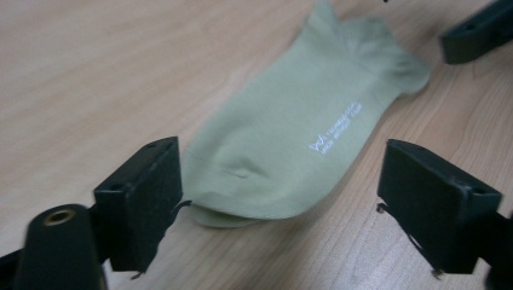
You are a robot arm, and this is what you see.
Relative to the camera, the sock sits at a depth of 15.3 cm.
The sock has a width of 8.3 cm.
